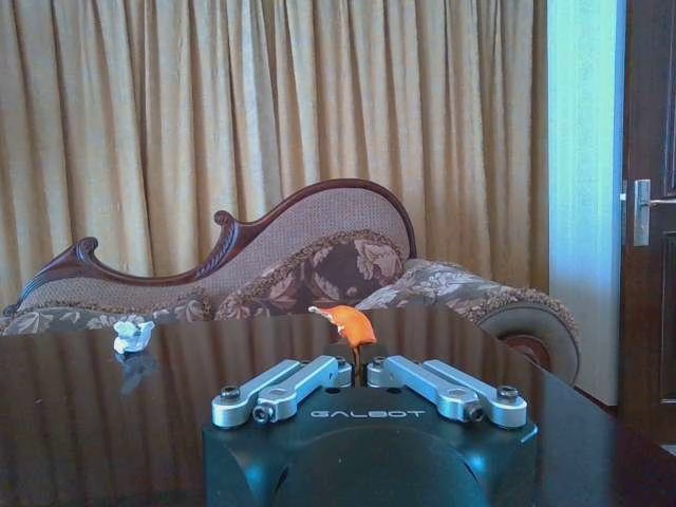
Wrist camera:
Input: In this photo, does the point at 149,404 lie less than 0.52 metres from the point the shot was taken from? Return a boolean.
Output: True
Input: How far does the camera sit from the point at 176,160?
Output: ~2.19 metres.
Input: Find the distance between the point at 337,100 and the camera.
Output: ~2.27 metres.
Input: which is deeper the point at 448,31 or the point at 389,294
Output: The point at 448,31.
